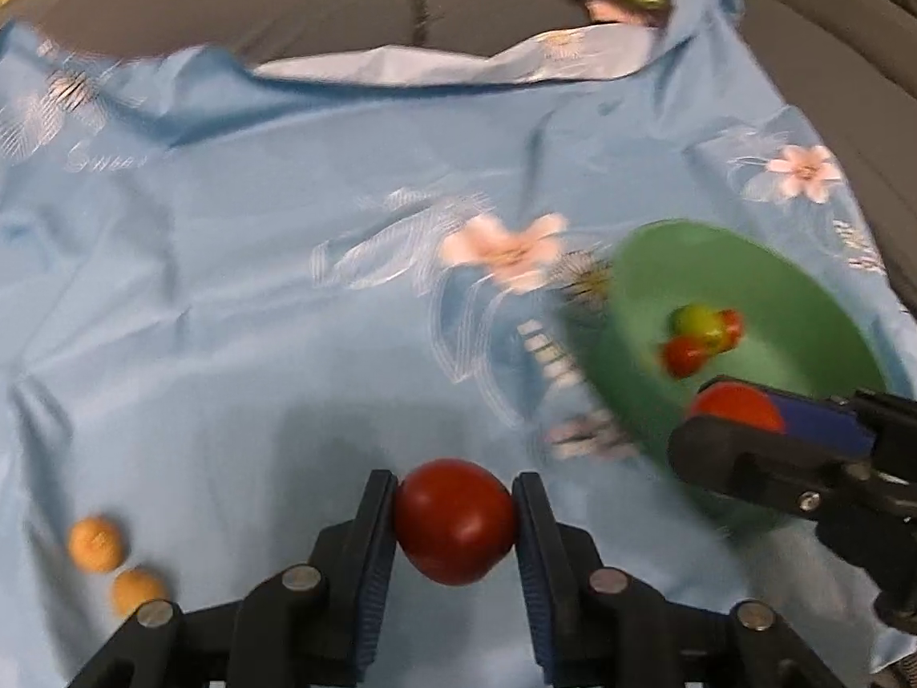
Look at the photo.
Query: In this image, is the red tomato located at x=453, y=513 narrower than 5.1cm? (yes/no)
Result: Yes.
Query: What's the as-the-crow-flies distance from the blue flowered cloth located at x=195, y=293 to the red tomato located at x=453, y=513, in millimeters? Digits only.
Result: 217
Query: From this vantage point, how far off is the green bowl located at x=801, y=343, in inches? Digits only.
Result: 12
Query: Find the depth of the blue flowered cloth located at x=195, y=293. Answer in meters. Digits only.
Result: 0.24
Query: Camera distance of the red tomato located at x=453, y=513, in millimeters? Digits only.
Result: 101
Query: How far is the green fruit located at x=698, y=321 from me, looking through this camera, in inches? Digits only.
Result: 12
